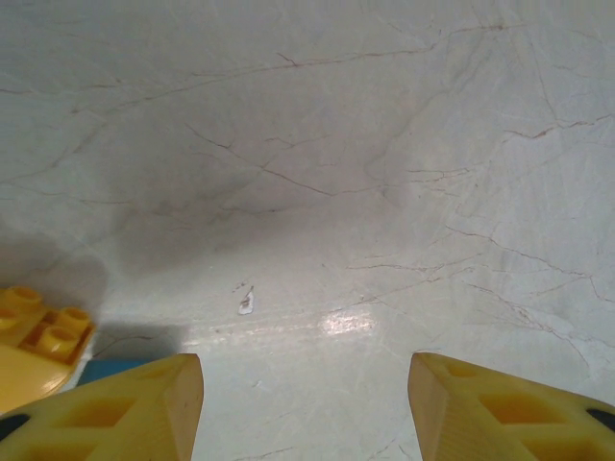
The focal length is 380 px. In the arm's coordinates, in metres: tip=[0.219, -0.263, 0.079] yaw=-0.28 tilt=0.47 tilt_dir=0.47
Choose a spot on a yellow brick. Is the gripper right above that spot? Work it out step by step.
Yellow brick: at (47, 327)
Spot straight below the gripper: (250, 301)
Error right in the image: about -0.066 m
Error up in the image: about 0.005 m (measured parallel to the ground, though from here the point appears below the landing spot)
Image right, in the arm's axes = (cos(yaw), sin(yaw)) = (cos(-0.28), sin(-0.28)) = (0.961, -0.276)
Image up, in the arm's axes = (-sin(yaw), cos(yaw)) = (0.276, 0.961)
Move = error right * image right + error up * image up = -0.066 * (0.961, -0.276) + 0.005 * (0.276, 0.961) = (-0.062, 0.023) m
Target = tip + move = (0.219, -0.263) + (-0.062, 0.023) = (0.157, -0.240) m
Distance to move = sqrt((-0.062)^2 + 0.023^2) = 0.066 m
Lined up (within 0.02 m)? 0.066 >= 0.02, so no
